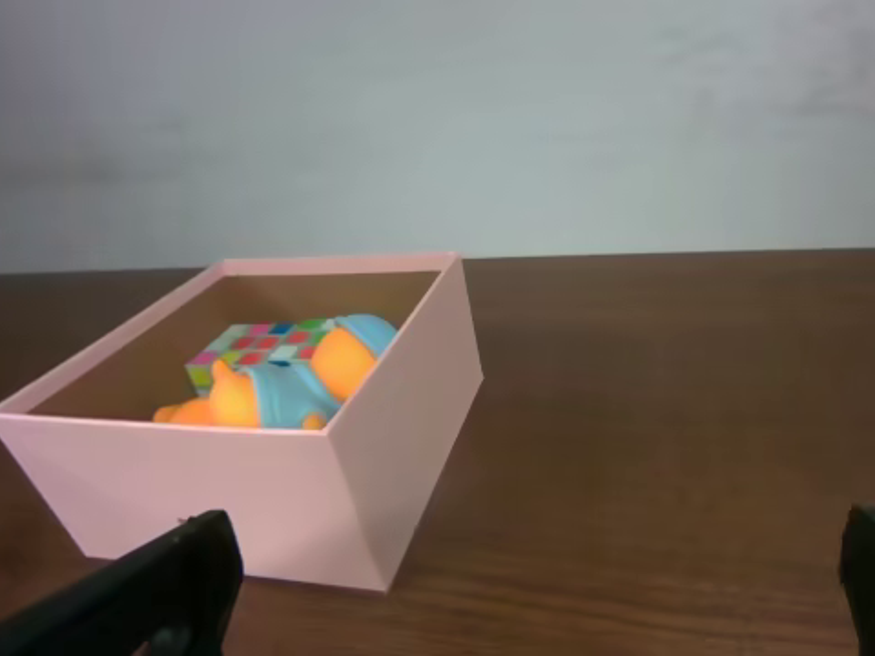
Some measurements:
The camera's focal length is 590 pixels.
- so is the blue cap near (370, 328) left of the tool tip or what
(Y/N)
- Y.
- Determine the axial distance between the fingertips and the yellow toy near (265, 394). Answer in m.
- It's 0.171 meters.
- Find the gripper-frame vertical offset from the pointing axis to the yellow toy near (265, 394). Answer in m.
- Go 0.076 meters down.
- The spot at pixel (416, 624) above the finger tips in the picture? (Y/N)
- N.
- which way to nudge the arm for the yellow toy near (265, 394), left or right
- Left, I think.
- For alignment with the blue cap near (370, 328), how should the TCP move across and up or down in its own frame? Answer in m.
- It's 0.084 meters left and 0.062 meters down in the gripper's frame.
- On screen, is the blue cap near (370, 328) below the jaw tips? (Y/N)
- N.
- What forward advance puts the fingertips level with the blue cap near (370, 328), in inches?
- Looks like 8.5 inches.
